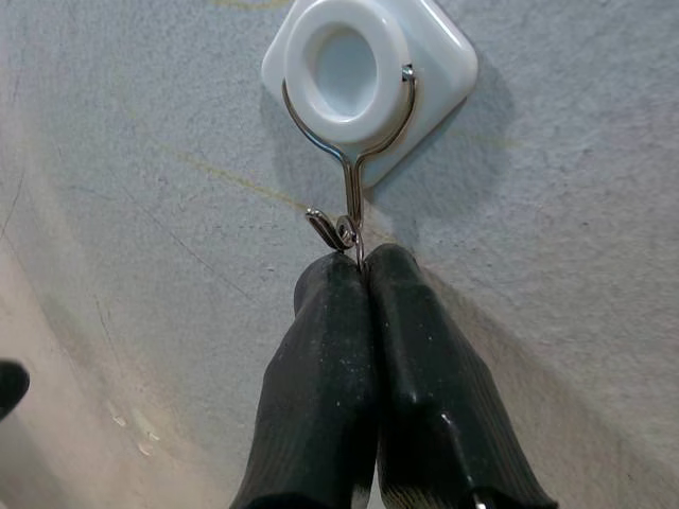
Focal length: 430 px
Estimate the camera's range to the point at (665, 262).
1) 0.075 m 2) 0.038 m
1
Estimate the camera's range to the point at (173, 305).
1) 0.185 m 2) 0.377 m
1
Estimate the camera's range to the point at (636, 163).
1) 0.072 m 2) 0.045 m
1
